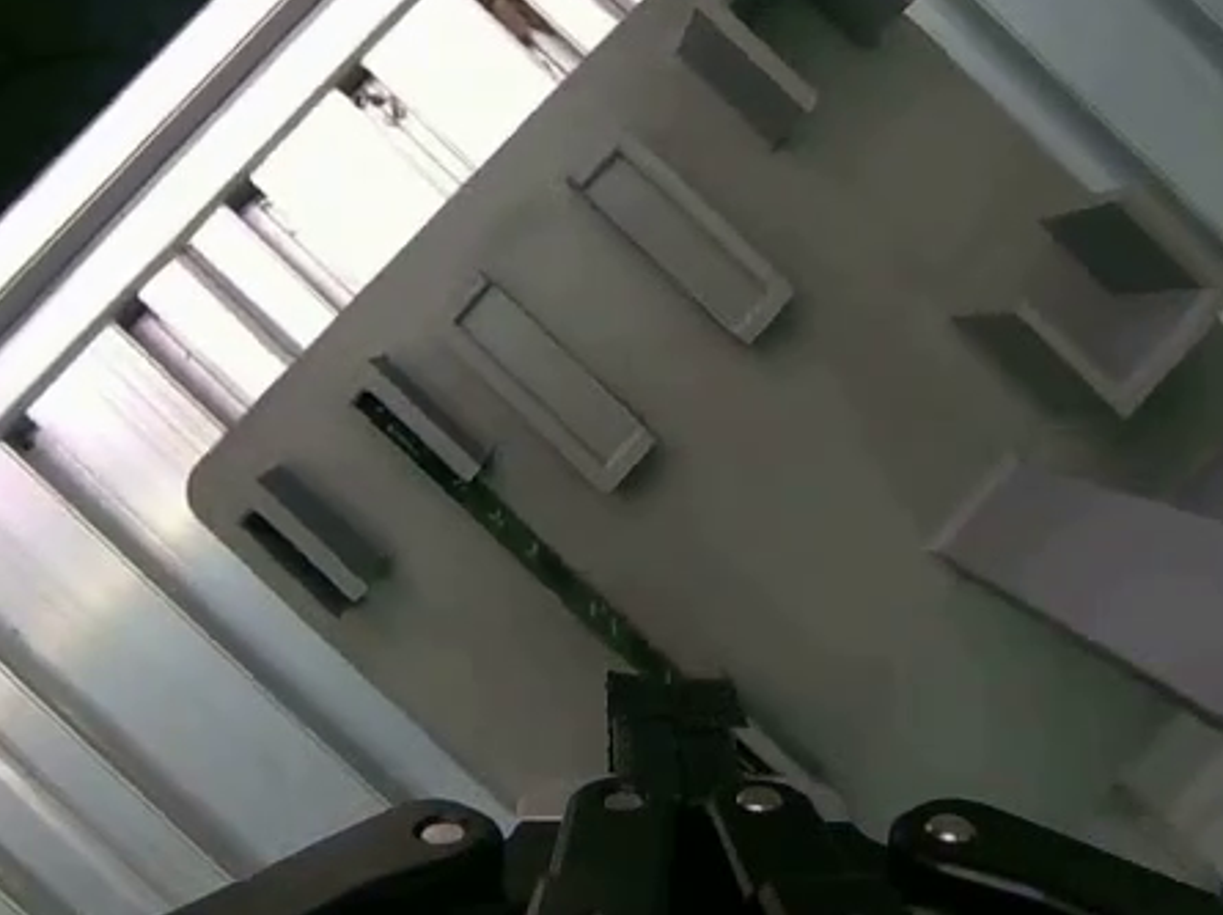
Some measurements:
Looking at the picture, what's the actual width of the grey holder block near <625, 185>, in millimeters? approx. 18 millimeters
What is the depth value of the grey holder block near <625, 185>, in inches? approx. 10.0 inches
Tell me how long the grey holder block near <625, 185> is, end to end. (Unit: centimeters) approx. 5.5 centimeters
